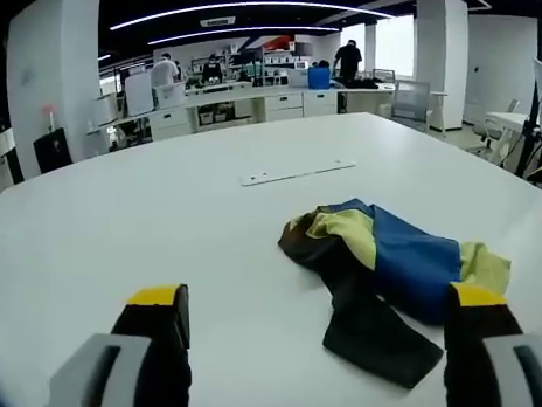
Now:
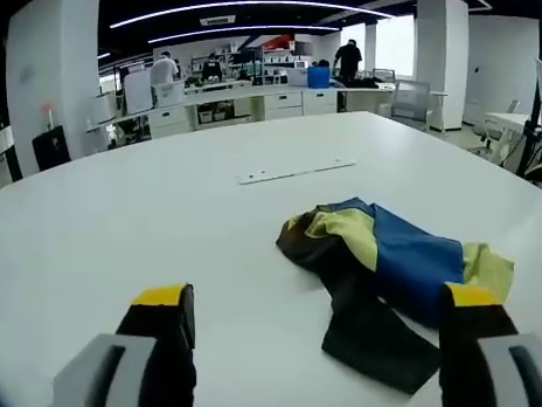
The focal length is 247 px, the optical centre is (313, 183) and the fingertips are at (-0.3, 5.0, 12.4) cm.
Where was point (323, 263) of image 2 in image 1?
[324, 262]
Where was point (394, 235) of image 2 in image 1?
[393, 235]
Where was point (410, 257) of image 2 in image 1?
[409, 257]
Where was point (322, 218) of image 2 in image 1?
[323, 218]
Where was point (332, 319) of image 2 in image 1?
[332, 317]
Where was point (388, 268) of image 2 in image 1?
[387, 267]
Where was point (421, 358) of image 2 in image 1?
[418, 353]
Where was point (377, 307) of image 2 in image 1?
[377, 304]
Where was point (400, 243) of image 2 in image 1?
[399, 243]
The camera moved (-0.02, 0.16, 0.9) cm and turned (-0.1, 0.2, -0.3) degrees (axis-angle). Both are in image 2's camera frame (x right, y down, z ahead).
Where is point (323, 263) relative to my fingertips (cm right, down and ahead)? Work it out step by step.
Same point in image 1: (324, 262)
Lens distortion: small
Corrected for the turn = (324, 262) rotated by (0.1, -0.2, 0.3) degrees = (323, 262)
Disparity in y = 262 − 263 = -1 px, too small to triangulate
Depth ≈ 29.5 cm
Right of the camera ≈ 1.2 cm
Down from the camera ≈ 9.9 cm
From the fingertips = (right, down, depth) − fingertips = (1.2, 9.9, 29.5) − (-0.3, 5.0, 12.4) = (1.5, 4.9, 17.1) cm
Between the fingers? no
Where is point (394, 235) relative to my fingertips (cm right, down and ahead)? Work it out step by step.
Same point in image 1: (393, 235)
Lens distortion: small
Corrected for the turn = (393, 235) rotated by (0.1, -0.2, 0.3) degrees = (392, 235)
Disparity in x = 392 − 394 = -2 px, too small to triangulate
Depth ≈ 34.4 cm
Right of the camera ≈ 11.9 cm
Down from the camera ≈ 7.6 cm
From the fingertips = (right, down, depth) − fingertips = (11.9, 7.6, 34.4) − (-0.3, 5.0, 12.4) = (12.2, 2.6, 22.0) cm
Between the fingers? no
